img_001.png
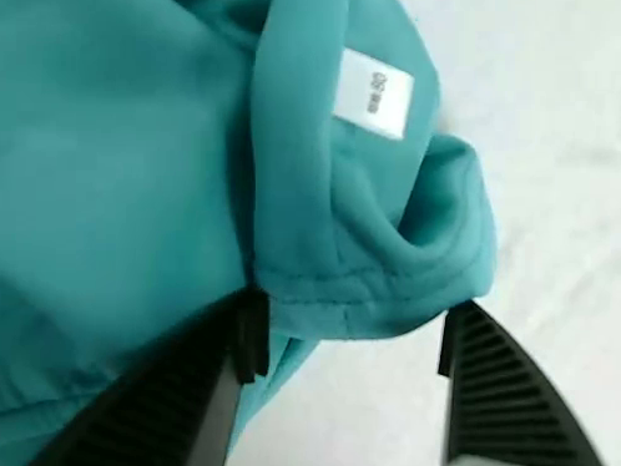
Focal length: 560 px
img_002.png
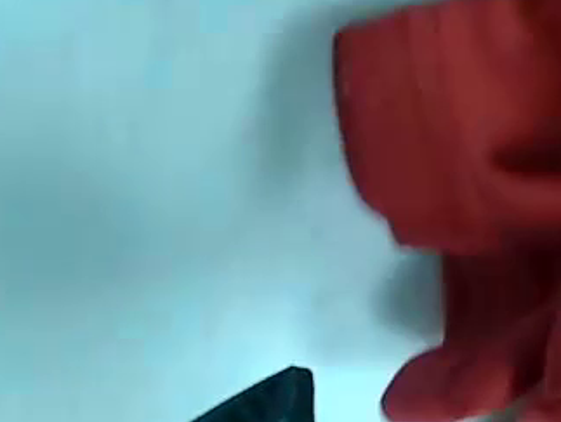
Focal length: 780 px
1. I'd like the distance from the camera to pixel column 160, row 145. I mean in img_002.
~15.0cm
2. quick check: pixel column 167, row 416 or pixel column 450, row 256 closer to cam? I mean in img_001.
pixel column 167, row 416
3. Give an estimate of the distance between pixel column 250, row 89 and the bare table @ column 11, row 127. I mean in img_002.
~4.4cm
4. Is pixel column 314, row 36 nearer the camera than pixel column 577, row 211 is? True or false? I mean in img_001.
true
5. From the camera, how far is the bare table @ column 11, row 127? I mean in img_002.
~15.1cm
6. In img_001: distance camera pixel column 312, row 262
~12.8cm
